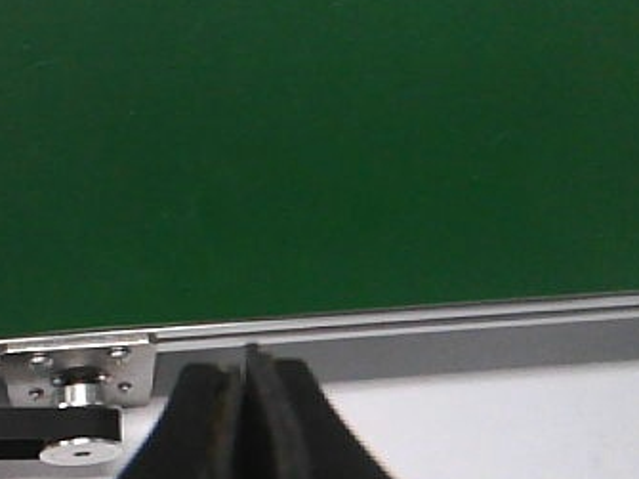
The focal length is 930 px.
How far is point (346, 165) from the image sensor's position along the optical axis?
33.4 centimetres

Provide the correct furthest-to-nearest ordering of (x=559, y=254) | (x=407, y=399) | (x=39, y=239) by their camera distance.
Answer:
(x=407, y=399)
(x=559, y=254)
(x=39, y=239)

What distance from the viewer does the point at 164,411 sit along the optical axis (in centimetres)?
10.4

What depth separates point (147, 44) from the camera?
34.3cm

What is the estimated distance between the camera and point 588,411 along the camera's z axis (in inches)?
15.11

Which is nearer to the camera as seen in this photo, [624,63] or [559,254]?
[559,254]

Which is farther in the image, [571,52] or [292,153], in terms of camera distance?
[571,52]

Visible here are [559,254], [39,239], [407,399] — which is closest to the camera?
[39,239]

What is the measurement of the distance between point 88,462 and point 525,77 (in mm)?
215

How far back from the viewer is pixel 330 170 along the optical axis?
0.332m

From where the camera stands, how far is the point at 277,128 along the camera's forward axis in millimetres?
336

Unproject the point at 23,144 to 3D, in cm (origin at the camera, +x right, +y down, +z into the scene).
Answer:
(-10.2, -3.3, 31.6)

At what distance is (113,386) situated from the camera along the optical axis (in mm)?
326

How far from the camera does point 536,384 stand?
0.385 meters

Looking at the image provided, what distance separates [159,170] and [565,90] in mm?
158

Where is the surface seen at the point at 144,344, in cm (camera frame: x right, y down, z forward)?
(-5.6, 3.4, 29.6)

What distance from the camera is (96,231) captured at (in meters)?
0.306

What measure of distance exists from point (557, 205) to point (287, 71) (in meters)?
0.109

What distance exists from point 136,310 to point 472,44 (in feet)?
0.553

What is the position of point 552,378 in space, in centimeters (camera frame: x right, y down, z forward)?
(9.2, 5.5, 38.7)

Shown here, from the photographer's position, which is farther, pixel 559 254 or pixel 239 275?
pixel 559 254

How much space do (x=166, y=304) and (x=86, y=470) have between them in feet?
0.273

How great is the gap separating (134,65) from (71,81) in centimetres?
2.4
